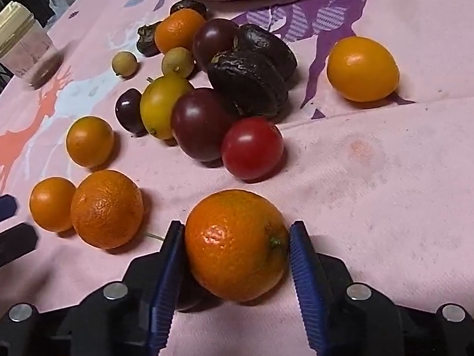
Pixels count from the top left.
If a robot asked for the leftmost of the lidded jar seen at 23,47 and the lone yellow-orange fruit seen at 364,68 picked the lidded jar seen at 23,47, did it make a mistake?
no

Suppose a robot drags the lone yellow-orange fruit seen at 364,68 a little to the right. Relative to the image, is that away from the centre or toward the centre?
away from the centre

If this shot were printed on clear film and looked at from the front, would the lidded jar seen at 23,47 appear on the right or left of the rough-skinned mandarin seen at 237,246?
left

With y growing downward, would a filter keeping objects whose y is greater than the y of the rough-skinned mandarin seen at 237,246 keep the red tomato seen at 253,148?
no

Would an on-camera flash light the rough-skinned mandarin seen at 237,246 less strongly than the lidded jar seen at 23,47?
no

